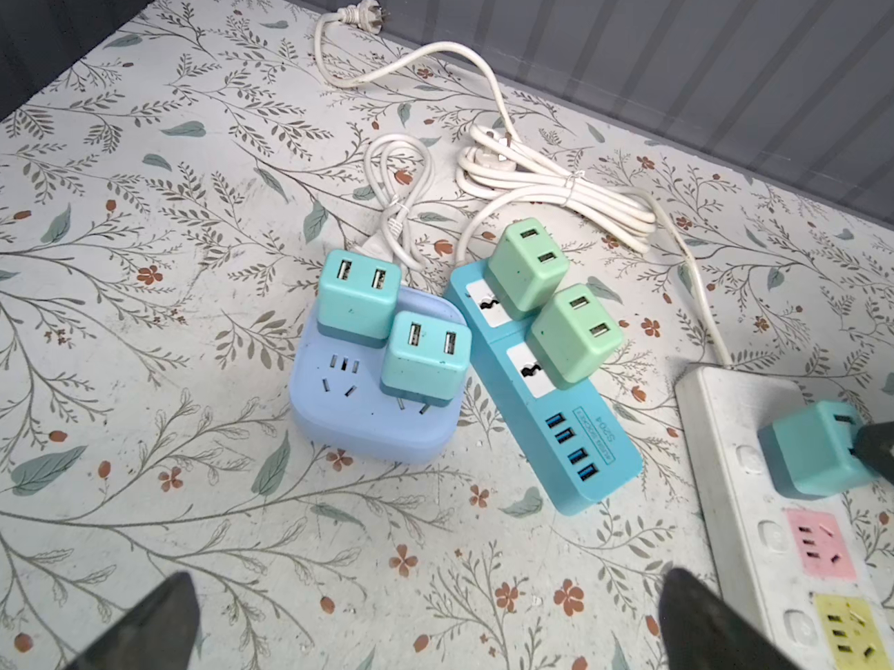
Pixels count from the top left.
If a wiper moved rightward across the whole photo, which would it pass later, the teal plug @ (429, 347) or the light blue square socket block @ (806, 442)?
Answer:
the light blue square socket block
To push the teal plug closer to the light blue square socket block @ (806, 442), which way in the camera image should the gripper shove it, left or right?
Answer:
right
